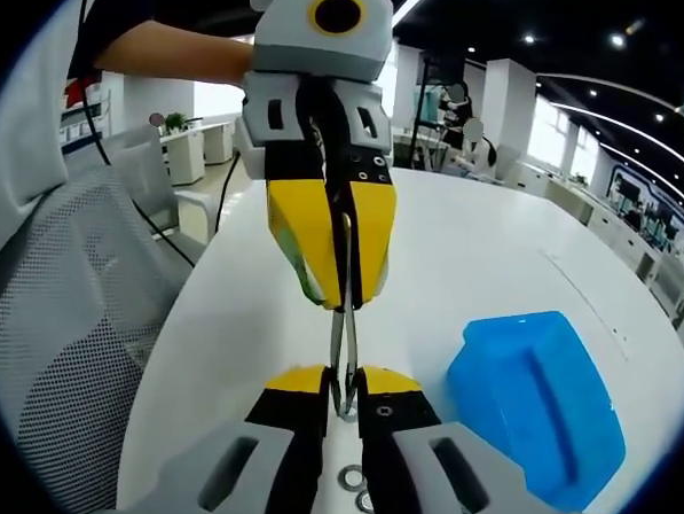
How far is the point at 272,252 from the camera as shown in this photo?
0.28m

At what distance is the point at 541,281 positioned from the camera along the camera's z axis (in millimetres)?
276

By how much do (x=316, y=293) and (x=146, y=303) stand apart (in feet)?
0.70

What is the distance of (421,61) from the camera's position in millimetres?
1454

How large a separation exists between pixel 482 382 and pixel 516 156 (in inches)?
100.65

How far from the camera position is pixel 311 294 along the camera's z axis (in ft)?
0.28

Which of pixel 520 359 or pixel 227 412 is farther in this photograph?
pixel 520 359

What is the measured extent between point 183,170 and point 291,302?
3.42 meters

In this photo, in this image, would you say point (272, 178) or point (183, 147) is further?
point (183, 147)

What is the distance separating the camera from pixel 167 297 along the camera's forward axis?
0.21 metres

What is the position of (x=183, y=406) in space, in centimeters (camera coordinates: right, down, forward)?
(-11.3, 10.6, 12.0)

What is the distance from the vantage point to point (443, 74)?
1340mm

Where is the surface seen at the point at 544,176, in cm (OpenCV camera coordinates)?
(246.4, -99.1, 205.3)

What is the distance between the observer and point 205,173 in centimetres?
313.5

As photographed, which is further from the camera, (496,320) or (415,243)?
(415,243)

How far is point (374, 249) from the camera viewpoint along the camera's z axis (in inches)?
3.48

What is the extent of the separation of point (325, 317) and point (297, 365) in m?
0.06

